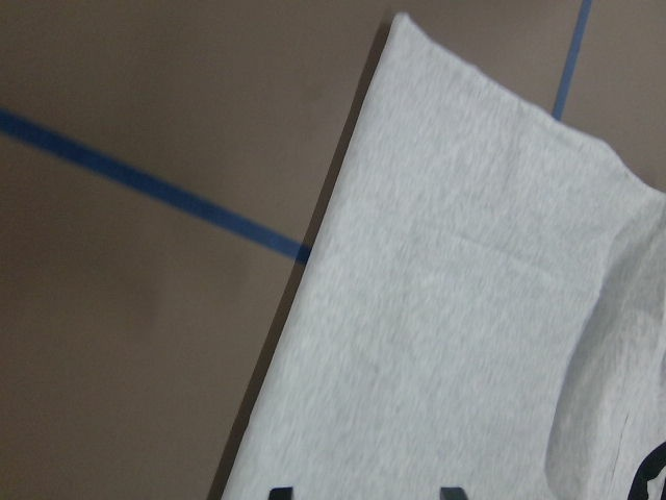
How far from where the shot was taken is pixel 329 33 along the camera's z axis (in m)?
0.267

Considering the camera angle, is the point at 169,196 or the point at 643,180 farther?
the point at 643,180

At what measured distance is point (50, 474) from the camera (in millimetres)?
200

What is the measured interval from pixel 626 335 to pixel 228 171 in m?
0.331

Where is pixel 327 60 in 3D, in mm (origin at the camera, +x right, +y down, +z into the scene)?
(-3, -105, 265)

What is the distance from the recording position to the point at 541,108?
0.343 meters

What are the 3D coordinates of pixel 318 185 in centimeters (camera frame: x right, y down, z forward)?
(-0.8, -3.6, 26.0)

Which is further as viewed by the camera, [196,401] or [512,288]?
[512,288]

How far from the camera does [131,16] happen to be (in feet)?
0.718

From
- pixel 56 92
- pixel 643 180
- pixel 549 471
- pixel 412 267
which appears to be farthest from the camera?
pixel 643 180

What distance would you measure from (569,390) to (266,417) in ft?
0.746

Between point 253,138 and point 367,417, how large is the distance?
16.2 cm

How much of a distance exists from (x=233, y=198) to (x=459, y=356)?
0.551 ft

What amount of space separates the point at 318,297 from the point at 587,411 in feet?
0.770

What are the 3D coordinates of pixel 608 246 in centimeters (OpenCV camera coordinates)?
(21.1, -0.5, 37.2)

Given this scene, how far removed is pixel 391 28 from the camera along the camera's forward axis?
0.286 m

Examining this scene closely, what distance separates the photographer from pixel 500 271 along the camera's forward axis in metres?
0.318

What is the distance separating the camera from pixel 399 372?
279 millimetres

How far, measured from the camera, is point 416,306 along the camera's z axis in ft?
0.939

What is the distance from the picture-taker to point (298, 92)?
25.6 cm

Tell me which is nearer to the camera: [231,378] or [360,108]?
[231,378]

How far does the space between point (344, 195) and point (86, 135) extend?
129mm

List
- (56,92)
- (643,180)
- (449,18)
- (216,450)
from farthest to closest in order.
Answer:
(643,180), (449,18), (216,450), (56,92)
